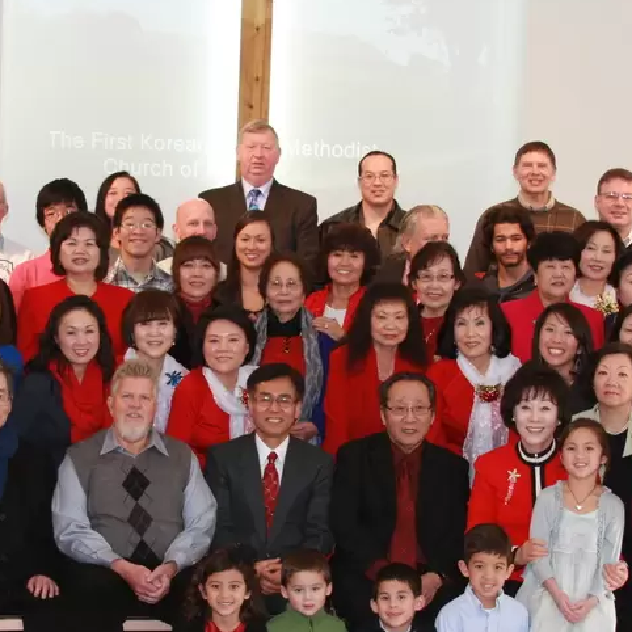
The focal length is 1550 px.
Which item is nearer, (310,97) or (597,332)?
(597,332)

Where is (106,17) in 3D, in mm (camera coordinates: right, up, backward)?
(-1068, 1522, -7918)

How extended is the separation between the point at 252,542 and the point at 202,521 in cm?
19

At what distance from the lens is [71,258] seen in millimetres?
5244

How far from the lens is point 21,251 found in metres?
6.28

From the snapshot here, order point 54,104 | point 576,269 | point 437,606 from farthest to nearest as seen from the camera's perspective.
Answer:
point 54,104 > point 576,269 > point 437,606

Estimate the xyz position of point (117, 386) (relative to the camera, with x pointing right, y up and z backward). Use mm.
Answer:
(-610, -216, -4753)

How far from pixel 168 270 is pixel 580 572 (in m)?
2.13

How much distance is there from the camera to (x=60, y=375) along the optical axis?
16.4 feet

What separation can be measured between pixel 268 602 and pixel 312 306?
4.10 feet

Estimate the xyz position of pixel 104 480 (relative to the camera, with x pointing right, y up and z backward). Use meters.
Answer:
(-0.65, -0.50, -4.71)

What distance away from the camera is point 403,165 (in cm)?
800

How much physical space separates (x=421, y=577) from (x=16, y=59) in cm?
417

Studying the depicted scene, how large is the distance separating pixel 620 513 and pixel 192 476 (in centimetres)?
130

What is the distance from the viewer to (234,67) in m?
7.97

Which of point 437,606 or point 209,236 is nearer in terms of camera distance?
point 437,606

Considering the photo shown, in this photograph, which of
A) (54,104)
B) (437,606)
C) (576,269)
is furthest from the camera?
(54,104)

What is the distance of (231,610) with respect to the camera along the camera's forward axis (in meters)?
4.42

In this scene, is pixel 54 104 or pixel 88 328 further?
pixel 54 104

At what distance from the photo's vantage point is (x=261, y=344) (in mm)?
5269

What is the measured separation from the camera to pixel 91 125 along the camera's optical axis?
310 inches

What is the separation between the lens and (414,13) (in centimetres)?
802

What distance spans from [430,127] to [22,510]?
3988mm
